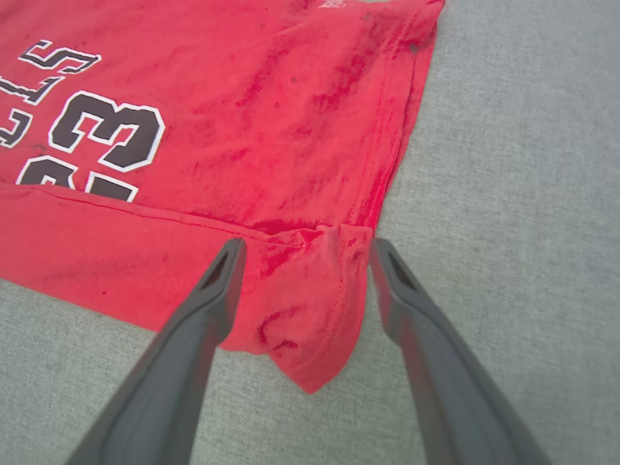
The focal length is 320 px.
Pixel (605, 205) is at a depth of 17.2cm.
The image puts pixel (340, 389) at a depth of 15.0cm.
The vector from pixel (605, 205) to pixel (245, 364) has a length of 21.4cm.
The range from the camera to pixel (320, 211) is 17.1cm.
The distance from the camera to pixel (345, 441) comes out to 14.5cm.
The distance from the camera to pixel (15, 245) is 17.1cm.
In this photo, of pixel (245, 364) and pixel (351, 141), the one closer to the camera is pixel (245, 364).
